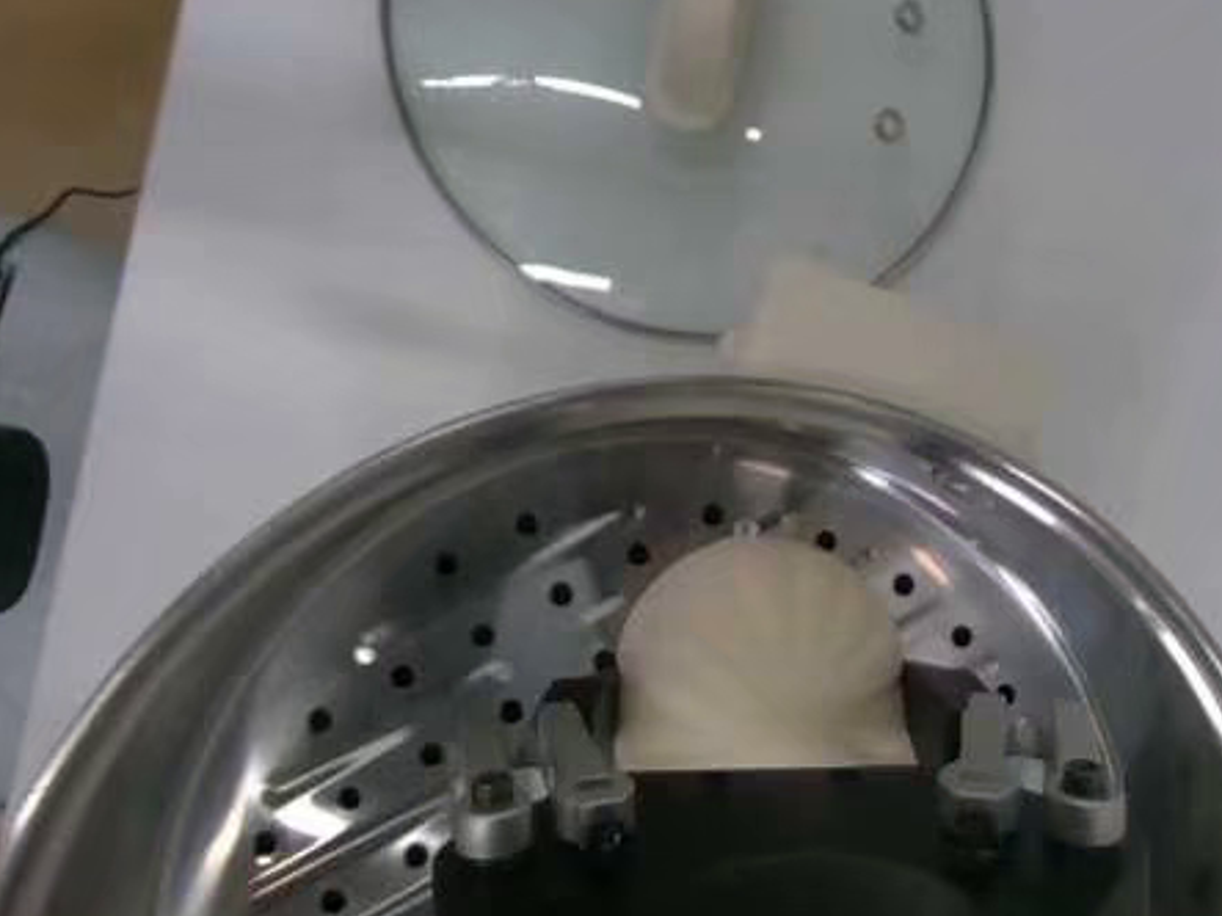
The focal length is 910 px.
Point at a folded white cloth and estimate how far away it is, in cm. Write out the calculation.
Position in the image: (889, 343)
Edge pixels: (753, 310), (1049, 401)
Span in pixels = √((1049 - 753)² + (401 - 310)²) = 310 px
Real span ≈ 8.0 cm
Distance from the camera = focal length · real span / span in pixels = 910 · 8.0 / 310 = 23.5 cm
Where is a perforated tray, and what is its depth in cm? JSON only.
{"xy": [404, 715], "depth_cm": 25.4}
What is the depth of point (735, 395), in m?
0.199
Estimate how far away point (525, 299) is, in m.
0.412
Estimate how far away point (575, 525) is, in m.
0.265
